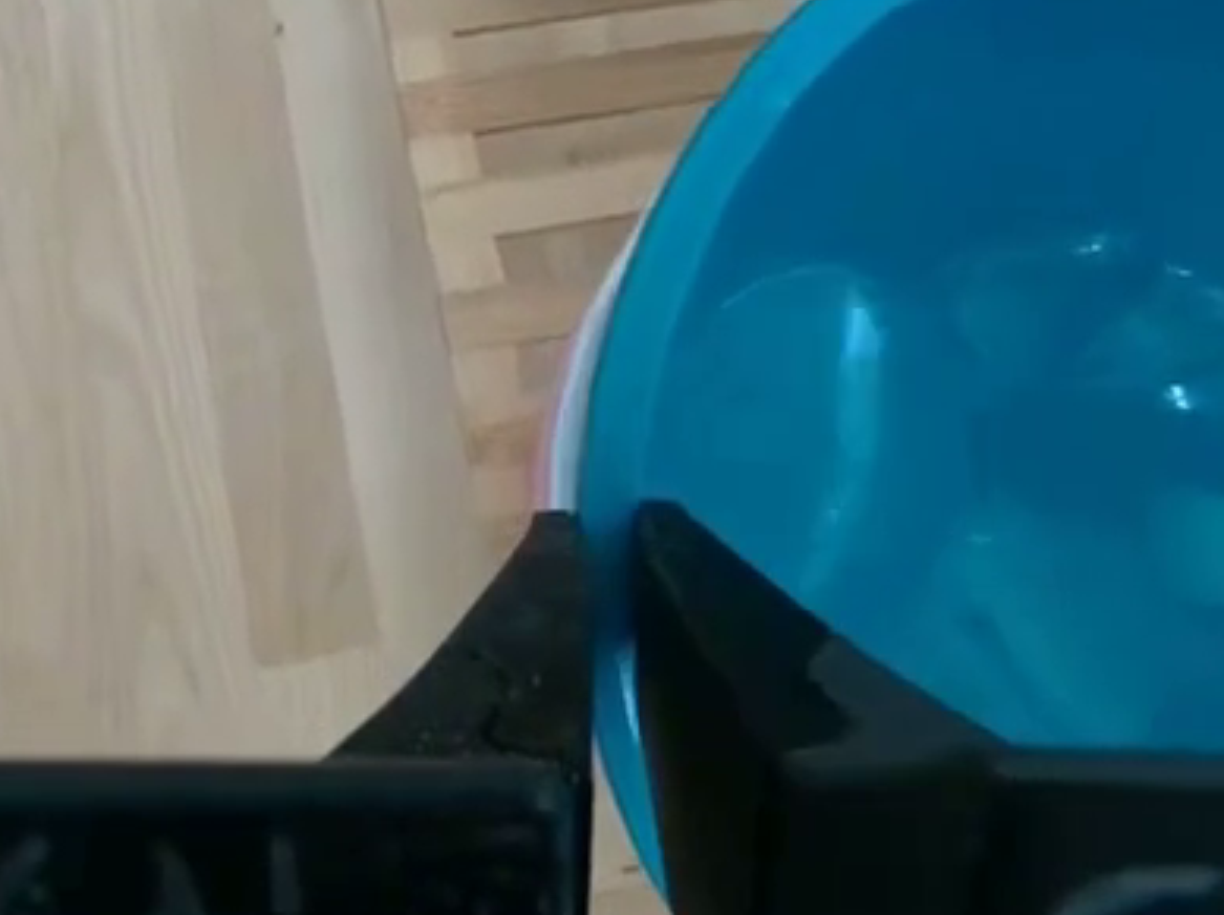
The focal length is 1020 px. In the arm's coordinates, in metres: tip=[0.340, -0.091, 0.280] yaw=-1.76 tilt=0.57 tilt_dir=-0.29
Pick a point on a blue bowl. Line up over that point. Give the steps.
Blue bowl: at (1055, 341)
Where the gripper would land: (474, 577)
Error right in the image: about 0.087 m
Error up in the image: about 0.037 m
Image right, in the arm's axes = (cos(yaw), sin(yaw)) = (cos(-1.76), sin(-1.76)) = (-0.188, -0.982)
Image up, in the arm's axes = (-sin(yaw), cos(yaw)) = (0.982, -0.188)
Move = error right * image right + error up * image up = 0.087 * (-0.188, -0.982) + 0.037 * (0.982, -0.188) = (0.020, -0.092) m
Target = tip + move = (0.340, -0.091) + (0.020, -0.092) = (0.360, -0.183) m
Length of the move = sqrt(0.020^2 + (-0.092)^2) = 0.094 m
Already lined up (within 0.02 m)? 0.094 >= 0.02, so no
